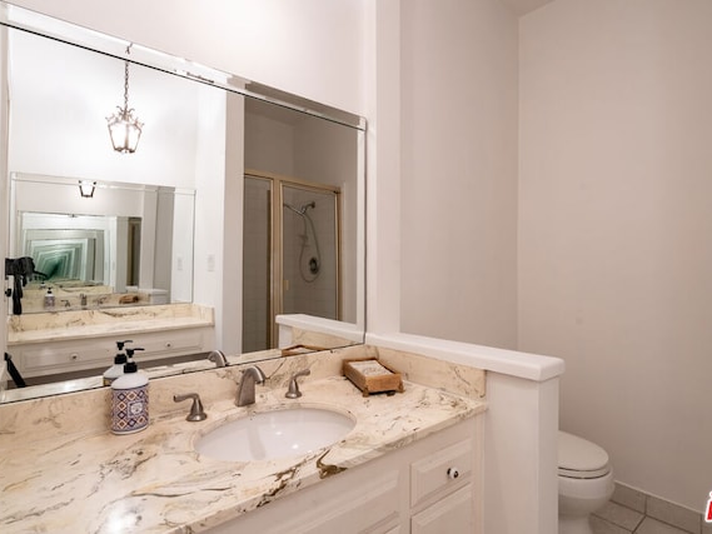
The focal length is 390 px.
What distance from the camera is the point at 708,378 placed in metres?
1.74

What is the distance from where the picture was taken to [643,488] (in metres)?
1.92

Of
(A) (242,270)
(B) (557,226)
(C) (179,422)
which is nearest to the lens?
(C) (179,422)

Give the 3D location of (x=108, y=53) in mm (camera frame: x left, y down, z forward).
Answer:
(663, -573, 1071)

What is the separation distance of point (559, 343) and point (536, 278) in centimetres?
40

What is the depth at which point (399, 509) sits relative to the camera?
3.29ft

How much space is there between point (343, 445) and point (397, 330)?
79 centimetres

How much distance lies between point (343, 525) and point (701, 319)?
1.87 m

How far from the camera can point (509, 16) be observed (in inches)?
94.7

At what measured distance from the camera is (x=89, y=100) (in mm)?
1072

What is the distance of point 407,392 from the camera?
135cm

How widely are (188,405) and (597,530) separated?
6.38 feet

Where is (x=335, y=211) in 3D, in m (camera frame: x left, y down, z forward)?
(0.08, -0.23, 1.62)

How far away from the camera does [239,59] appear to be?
1.30 m

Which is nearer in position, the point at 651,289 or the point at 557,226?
the point at 651,289

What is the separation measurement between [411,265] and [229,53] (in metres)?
1.10

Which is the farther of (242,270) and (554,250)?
(554,250)

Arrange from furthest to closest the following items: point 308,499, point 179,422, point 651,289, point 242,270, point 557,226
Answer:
1. point 557,226
2. point 651,289
3. point 242,270
4. point 179,422
5. point 308,499

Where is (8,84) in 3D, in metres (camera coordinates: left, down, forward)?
(0.85, -0.45, 0.99)

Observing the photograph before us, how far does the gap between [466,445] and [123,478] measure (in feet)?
2.98

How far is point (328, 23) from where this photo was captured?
1516 mm

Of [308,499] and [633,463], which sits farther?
[633,463]

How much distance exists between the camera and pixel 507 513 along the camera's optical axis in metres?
1.20
